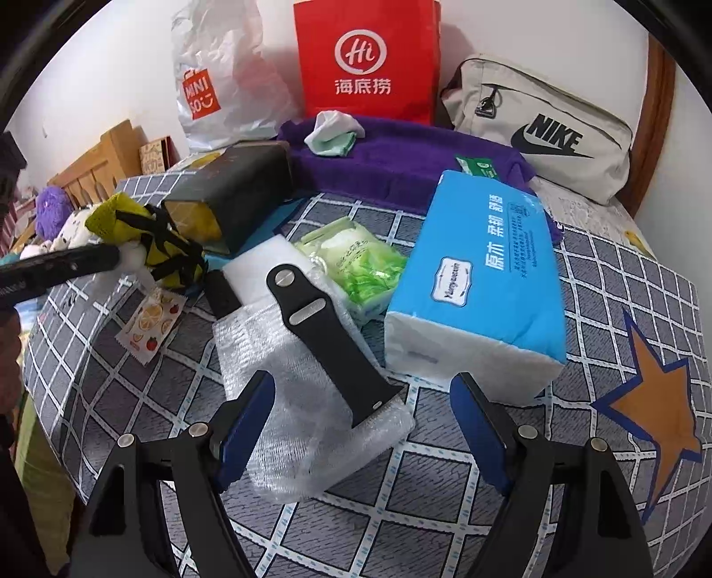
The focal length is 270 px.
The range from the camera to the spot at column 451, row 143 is 344 mm.
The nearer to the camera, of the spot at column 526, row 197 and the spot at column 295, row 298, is the spot at column 295, row 298.
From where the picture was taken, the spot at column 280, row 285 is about 143 mm away.
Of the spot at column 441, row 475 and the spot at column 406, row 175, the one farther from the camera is the spot at column 406, row 175.
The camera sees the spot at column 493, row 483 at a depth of 62 mm.
